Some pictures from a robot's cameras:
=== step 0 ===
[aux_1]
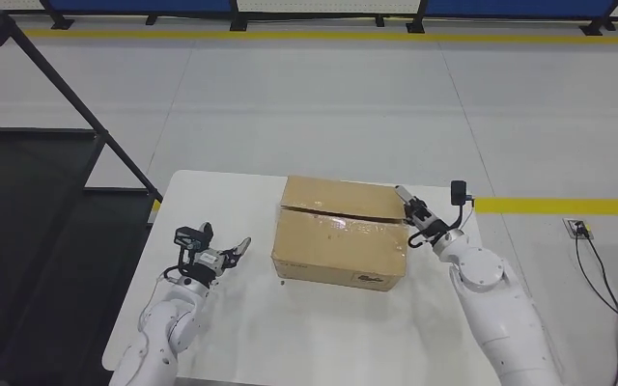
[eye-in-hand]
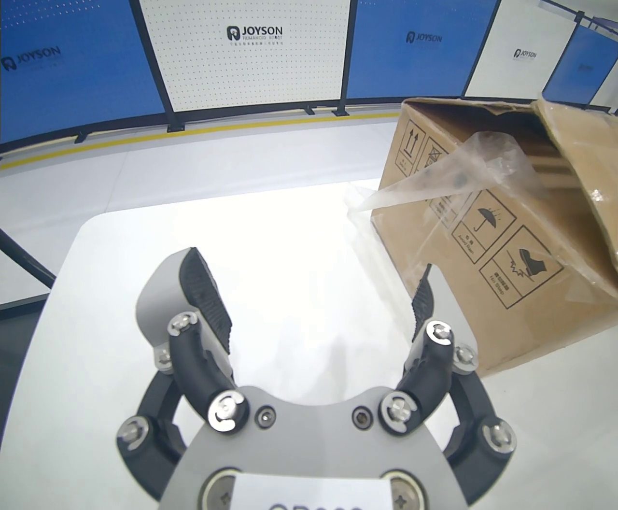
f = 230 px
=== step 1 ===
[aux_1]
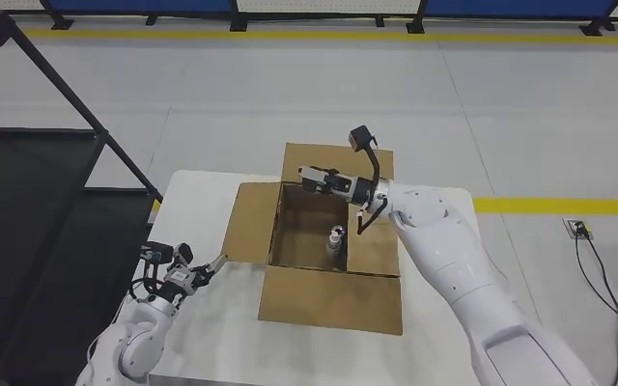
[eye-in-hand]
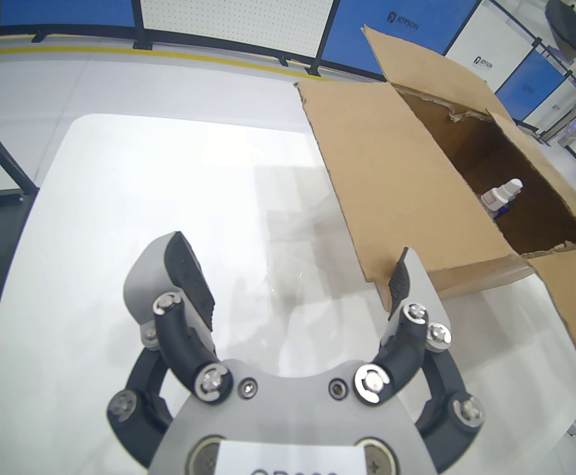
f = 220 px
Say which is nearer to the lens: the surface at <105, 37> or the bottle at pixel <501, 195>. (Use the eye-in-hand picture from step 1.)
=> The bottle at pixel <501, 195>
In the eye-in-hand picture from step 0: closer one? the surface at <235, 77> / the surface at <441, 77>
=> The surface at <235, 77>
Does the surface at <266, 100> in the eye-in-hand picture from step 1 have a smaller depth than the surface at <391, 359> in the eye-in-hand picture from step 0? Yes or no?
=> No
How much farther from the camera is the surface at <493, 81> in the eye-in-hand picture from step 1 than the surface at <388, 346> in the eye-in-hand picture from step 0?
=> 2.41 m
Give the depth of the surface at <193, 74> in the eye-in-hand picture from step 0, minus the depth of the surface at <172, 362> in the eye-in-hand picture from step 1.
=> 1.57 m
